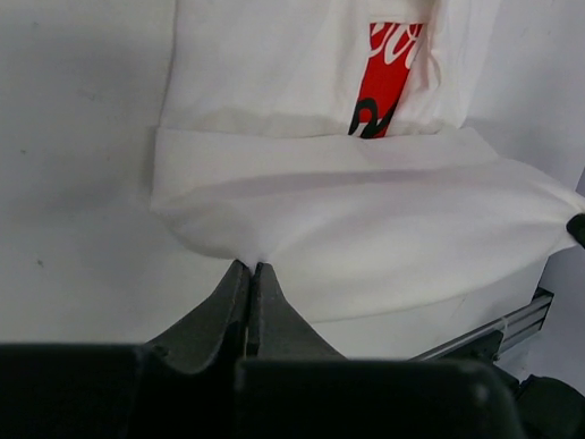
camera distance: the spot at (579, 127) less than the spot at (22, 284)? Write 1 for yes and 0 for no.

0

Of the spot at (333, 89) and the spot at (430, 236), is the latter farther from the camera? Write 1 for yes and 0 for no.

0

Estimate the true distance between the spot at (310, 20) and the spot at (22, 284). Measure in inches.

7.5

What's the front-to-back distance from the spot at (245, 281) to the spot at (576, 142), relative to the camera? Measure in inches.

18.0

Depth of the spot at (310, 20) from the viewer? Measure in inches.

9.2

